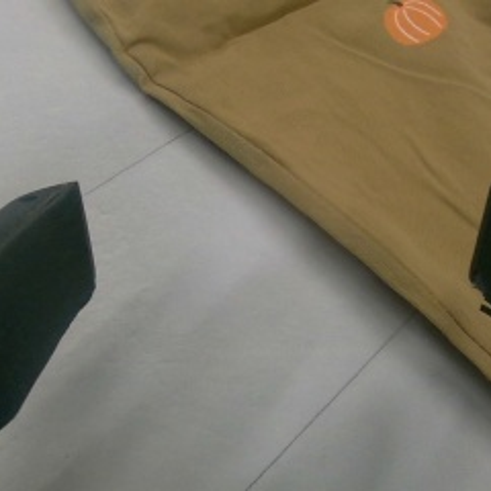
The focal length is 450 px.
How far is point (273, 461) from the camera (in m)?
0.112
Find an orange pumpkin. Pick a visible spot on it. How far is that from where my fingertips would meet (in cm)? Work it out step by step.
Where the fingertips would meet: pixel (271, 226), depth: about 10.8 cm
Orange pumpkin: pixel (414, 21), depth: about 17.6 cm
Forward = object depth - fingertip depth = 17.6 - 10.8 = 6.8 cm
Right of the fingertips: about 6.0 cm
Down from the fingertips: about -8.5 cm
Distance = sqrt(forward^2 + right^2 + down^2) = sqrt(6.8^2 + 6.0^2 + (-8.5)^2) = 12.4 cm
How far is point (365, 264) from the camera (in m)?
0.138
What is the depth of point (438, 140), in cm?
16.0
